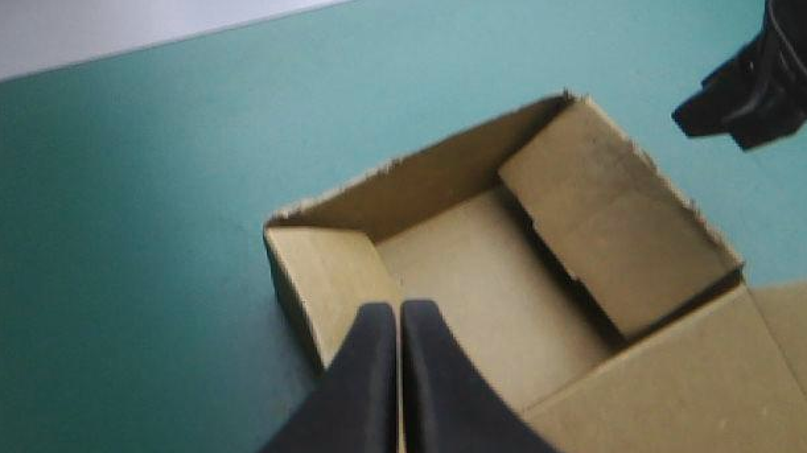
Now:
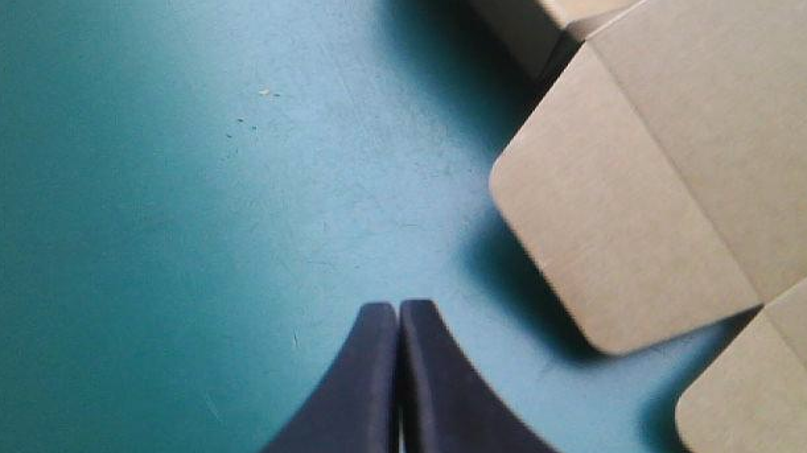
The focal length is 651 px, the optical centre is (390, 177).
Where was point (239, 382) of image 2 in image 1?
out of view
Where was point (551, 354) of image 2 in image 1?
out of view
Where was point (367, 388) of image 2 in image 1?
on the gripper
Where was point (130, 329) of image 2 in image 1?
out of view
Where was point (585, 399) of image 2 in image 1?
out of view
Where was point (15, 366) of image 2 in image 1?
out of view
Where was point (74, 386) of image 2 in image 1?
out of view
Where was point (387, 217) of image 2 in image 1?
out of view
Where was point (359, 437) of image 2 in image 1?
on the gripper
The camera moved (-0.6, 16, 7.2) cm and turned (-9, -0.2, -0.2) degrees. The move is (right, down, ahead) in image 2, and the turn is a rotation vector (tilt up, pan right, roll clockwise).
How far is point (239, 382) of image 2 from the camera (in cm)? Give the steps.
Same point in image 1: out of view, so can't triangulate
Depth ≈ 35.3 cm
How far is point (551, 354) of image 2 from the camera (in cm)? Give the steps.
Same point in image 1: out of view, so can't triangulate
Depth ≈ 36.9 cm
